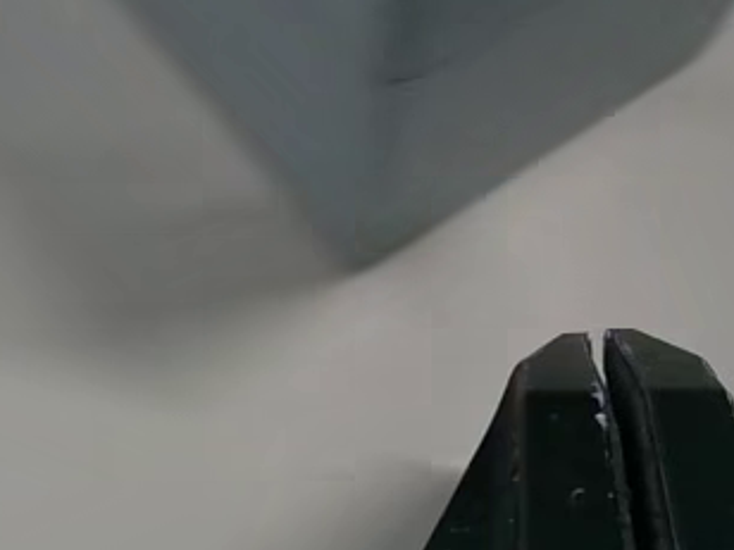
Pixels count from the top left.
Q1. does the surface at column 260, row 277 exceed 0.2 m in distance from the camera
(A) Yes
(B) No
A1. (B) No

Q2. the surface at column 170, row 27 further than 0.065 m from cam
(A) Yes
(B) No
A2. (A) Yes

Q3. From where this photo was taken, how far away is the surface at column 156, row 89?
(A) 0.099 m
(B) 0.046 m
(C) 0.145 m
(D) 0.067 m
A3. (C) 0.145 m

Q4. Let me check the distance from the surface at column 644, row 465 to the surface at column 677, row 48.
(A) 0.052 m
(B) 0.098 m
A4. (B) 0.098 m

Q5. Answer this for the image: the surface at column 677, row 48 closer to the camera than the surface at column 644, row 465?
(A) Yes
(B) No
A5. (B) No

Q6. How far is the surface at column 706, row 467 from where the picture was taken?
(A) 0.128 m
(B) 0.016 m
(C) 0.032 m
(D) 0.064 m
A6. (D) 0.064 m

